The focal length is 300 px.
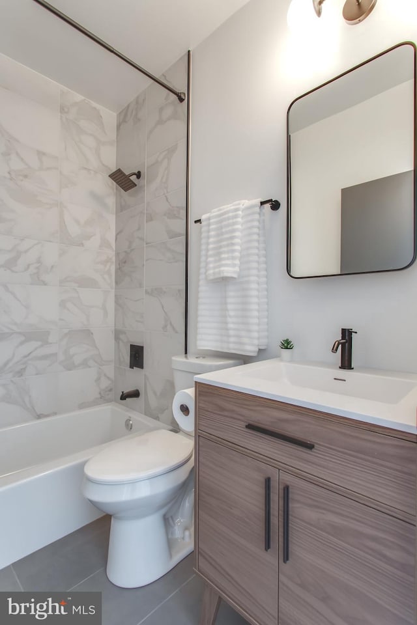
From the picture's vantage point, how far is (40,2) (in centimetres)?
135

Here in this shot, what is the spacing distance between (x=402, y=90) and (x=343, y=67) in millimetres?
284

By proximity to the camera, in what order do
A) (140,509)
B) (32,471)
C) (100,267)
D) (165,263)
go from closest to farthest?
(140,509), (32,471), (165,263), (100,267)

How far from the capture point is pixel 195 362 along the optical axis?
1.44m

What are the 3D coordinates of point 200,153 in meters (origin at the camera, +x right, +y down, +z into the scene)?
(-0.05, -0.91, 1.74)

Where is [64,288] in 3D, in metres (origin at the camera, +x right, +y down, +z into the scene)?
(-1.00, -0.17, 2.12)

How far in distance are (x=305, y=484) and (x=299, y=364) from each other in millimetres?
518

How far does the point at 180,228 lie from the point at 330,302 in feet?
3.41

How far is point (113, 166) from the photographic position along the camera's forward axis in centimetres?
239

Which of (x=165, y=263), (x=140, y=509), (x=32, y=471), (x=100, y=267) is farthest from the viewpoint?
(x=100, y=267)

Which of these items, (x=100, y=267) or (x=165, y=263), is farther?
(x=100, y=267)

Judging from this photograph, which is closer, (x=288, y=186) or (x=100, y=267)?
(x=288, y=186)

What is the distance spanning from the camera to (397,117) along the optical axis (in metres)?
1.03

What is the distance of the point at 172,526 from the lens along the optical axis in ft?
4.75

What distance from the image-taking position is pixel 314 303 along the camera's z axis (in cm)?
126

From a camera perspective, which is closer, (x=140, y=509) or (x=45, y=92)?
(x=140, y=509)

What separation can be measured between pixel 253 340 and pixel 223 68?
1.46m

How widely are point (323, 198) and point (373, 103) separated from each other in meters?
0.34

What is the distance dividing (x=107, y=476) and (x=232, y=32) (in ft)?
7.11

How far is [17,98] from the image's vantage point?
6.22 ft

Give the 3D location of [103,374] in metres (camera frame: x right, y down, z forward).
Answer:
(-0.81, 0.48, 2.33)

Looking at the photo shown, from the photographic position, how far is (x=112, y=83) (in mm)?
2076

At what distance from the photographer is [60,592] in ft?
3.83
